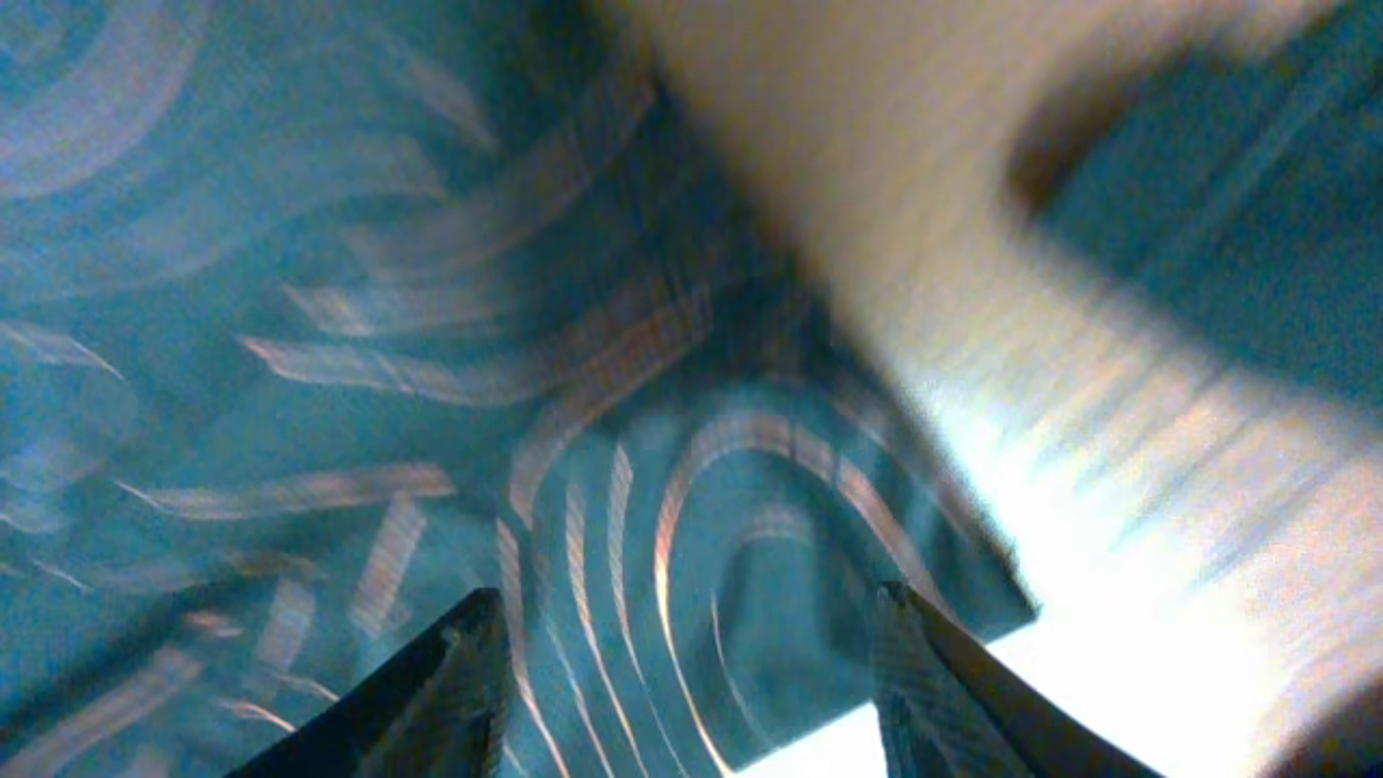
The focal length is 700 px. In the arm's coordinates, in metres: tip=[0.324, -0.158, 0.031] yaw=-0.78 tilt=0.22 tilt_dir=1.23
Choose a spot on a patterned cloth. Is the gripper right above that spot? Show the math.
Patterned cloth: at (424, 359)
Going straight down, the gripper lands at: (707, 508)
Offset right in the picture ≈ -0.056 m
Offset up in the picture ≈ 0.029 m
Picture right, in the arm's axes = (cos(yaw), sin(yaw)) = (cos(-0.78), sin(-0.78)) = (0.711, -0.703)
Picture up, in the arm's axes = (-sin(yaw), cos(yaw)) = (0.703, 0.711)
Move = offset right × picture right + offset up × picture up = -0.056 × (0.711, -0.703) + 0.029 × (0.703, 0.711) = (-0.019, 0.060) m
Goal = tip + move = (0.324, -0.158) + (-0.019, 0.060) = (0.305, -0.098) m
Distance to move = √((-0.019)² + 0.060²) = 0.063 m
Lined up (within 0.02 m)? 0.063 ≥ 0.02, so no
